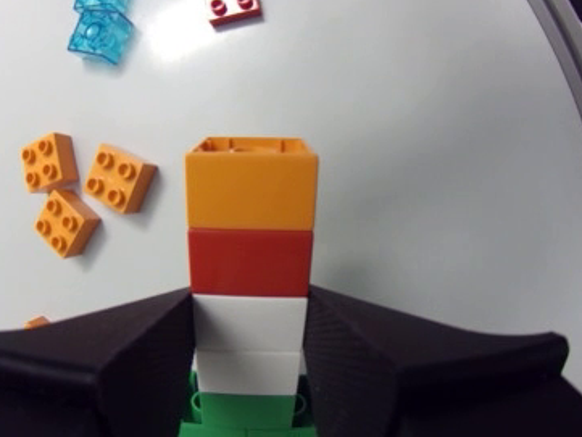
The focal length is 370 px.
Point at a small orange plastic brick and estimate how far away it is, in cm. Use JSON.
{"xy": [121, 174], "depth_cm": 19.4}
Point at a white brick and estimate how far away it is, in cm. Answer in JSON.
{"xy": [242, 323], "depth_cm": 10.2}
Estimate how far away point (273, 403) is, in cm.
11.1
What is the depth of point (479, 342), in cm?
4.4
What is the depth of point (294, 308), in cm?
10.0
